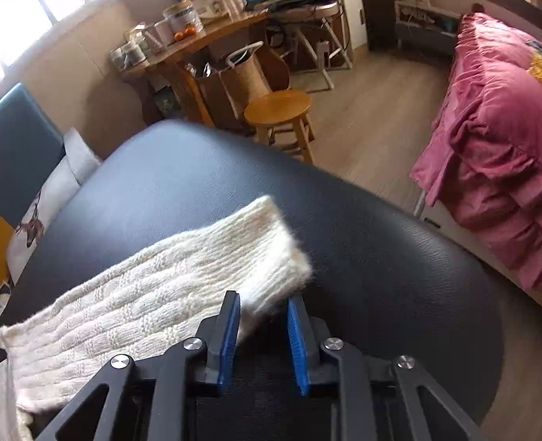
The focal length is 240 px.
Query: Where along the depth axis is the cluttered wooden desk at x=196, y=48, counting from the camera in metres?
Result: 0.601 m.
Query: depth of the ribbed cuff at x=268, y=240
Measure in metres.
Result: 0.154 m.
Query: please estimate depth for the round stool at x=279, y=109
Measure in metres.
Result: 0.810 m.
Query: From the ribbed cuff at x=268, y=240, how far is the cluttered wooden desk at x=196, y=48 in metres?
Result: 0.756 m.
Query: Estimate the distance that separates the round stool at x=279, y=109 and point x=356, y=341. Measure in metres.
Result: 0.837 m.
